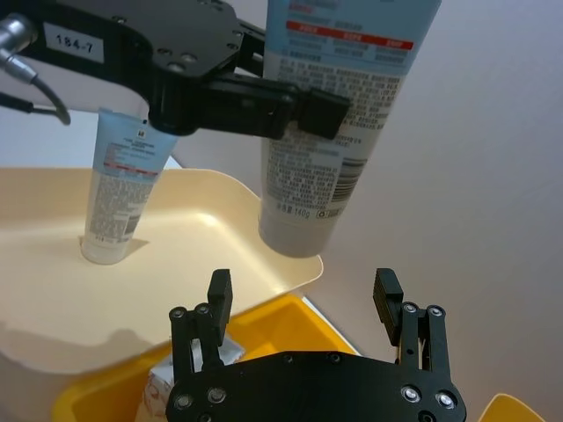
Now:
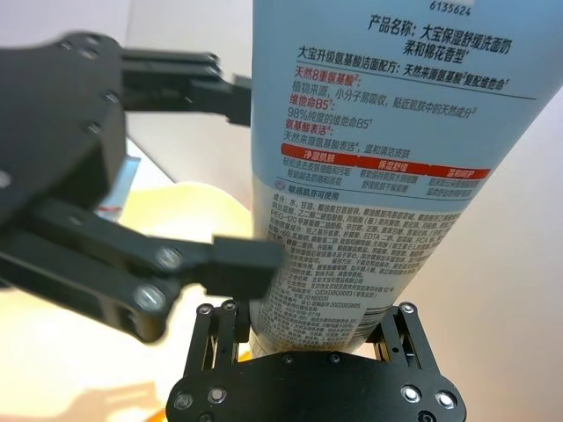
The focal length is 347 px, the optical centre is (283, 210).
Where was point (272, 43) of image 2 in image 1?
out of view
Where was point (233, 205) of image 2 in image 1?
[247, 193]
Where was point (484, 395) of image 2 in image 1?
[466, 368]
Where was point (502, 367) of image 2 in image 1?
[483, 342]
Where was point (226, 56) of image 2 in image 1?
hidden
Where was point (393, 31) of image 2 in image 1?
out of view
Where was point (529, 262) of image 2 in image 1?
[509, 245]
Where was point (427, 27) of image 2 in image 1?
out of view
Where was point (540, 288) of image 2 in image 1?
[518, 268]
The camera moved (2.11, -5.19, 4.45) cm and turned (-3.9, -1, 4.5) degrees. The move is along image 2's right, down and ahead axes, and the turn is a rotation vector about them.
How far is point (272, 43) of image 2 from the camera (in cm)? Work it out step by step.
Match in image 1: out of view, so can't triangulate
Depth by eye ~ 7.1 cm
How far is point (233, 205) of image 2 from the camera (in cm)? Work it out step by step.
Match in image 1: (247, 193)
Lens distortion: small
Without the rotation = (247, 193) rotated by (3.9, 1, -4.5) degrees = (251, 172)
Disparity in y = 172 - 205 = -33 px
Pixels from centre = 172 - 210 = -38 px
Depth = (focal length * move down - pixels from centre * move ahead) / disparity = (347 * (-5.19) - (-38) * 4.45) / (-33) = (-1800.93 - (-169.1)) / (-33) = -1631.83 / (-33) = 49.4 cm
